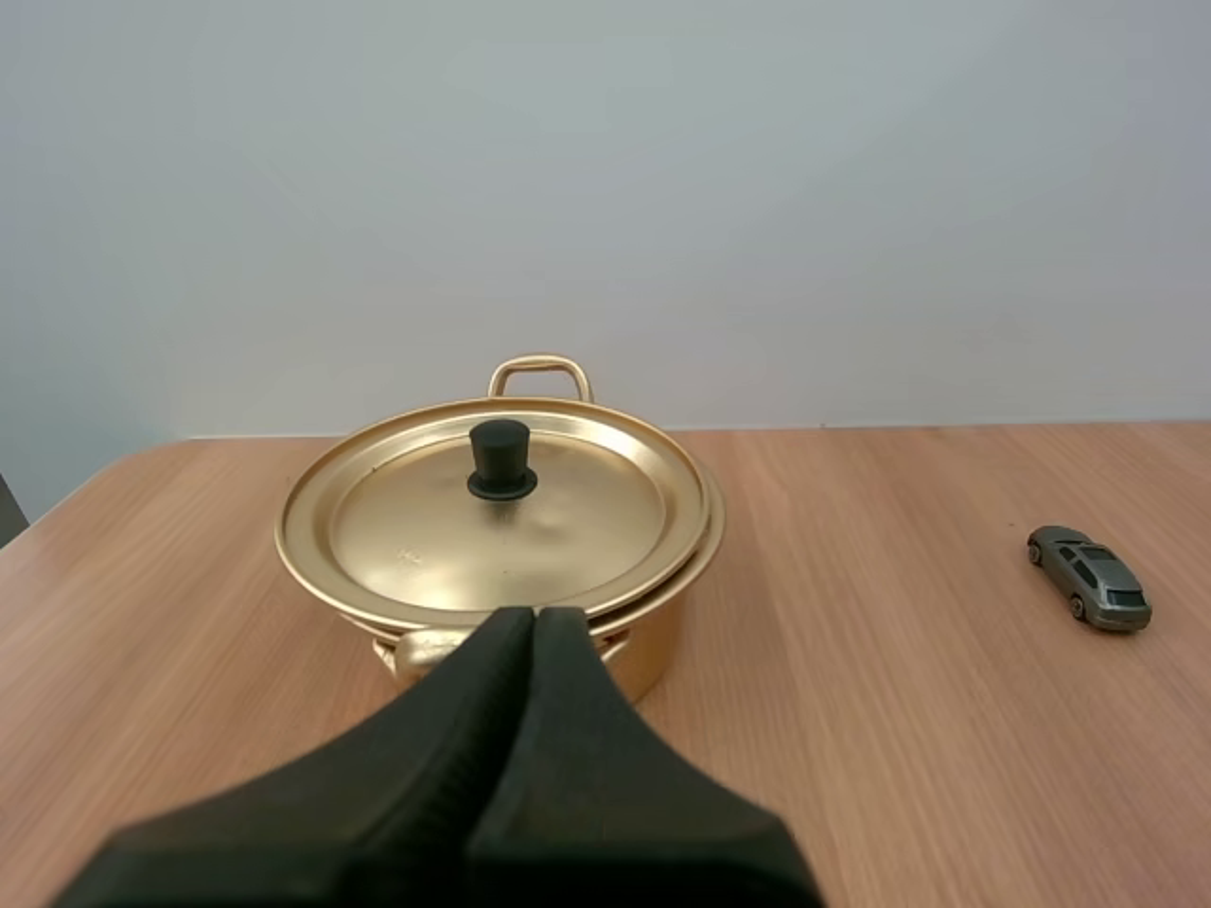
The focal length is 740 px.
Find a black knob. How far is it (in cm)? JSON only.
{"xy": [502, 477], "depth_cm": 28.8}
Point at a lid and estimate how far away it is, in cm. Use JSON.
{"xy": [451, 511], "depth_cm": 28.3}
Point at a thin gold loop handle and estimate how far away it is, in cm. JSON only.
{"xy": [544, 360], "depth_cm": 39.2}
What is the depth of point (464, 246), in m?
0.44
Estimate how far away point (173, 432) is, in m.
0.51
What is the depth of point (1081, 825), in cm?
23.9
